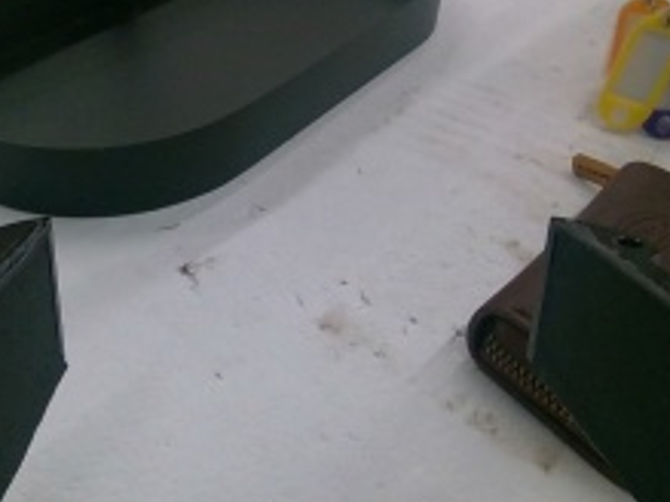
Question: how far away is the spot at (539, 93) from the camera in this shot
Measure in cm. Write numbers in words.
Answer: thirty-three centimetres

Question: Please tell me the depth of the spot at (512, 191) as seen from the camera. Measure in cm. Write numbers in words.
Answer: twenty-seven centimetres

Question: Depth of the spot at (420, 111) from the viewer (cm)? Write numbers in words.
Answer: thirty centimetres

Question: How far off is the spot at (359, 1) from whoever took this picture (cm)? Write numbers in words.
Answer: thirty-nine centimetres

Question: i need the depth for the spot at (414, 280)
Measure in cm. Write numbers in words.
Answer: twenty-three centimetres

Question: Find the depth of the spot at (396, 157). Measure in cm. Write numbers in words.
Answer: twenty-eight centimetres

